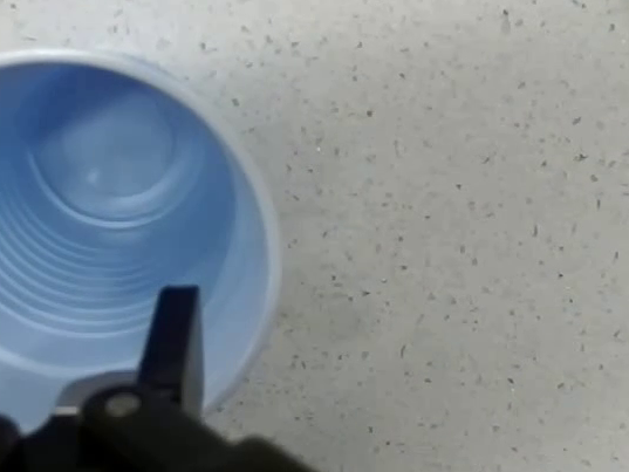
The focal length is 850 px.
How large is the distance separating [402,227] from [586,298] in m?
0.08

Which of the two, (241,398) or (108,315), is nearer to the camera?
(108,315)

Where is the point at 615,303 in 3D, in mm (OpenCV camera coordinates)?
(113, 26, 330)

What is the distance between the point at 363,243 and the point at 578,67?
0.311 ft

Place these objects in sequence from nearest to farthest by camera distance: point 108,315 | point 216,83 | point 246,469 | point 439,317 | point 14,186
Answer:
point 246,469
point 108,315
point 14,186
point 216,83
point 439,317

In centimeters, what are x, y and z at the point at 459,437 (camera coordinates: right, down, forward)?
(5.7, 8.0, 34.4)

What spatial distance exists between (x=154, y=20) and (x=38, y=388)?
5.01 inches

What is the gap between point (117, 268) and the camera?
270 mm

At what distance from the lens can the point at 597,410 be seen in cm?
34.6

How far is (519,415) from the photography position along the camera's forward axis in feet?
1.13

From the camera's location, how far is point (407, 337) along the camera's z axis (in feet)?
1.07

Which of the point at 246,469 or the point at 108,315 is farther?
the point at 108,315

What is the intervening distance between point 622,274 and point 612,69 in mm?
78

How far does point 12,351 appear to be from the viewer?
0.21m

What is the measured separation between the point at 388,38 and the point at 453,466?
0.17m

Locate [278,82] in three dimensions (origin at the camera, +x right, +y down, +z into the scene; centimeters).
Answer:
(-1.2, -5.2, 28.5)

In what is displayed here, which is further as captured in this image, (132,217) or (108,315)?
(132,217)

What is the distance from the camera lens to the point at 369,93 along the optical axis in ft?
0.95

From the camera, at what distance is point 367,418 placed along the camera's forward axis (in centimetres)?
33.6

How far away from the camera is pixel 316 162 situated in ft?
0.97

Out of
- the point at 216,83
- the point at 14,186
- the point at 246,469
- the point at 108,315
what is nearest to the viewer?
the point at 246,469

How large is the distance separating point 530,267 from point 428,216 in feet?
0.15

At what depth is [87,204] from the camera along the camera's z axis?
11.43 inches
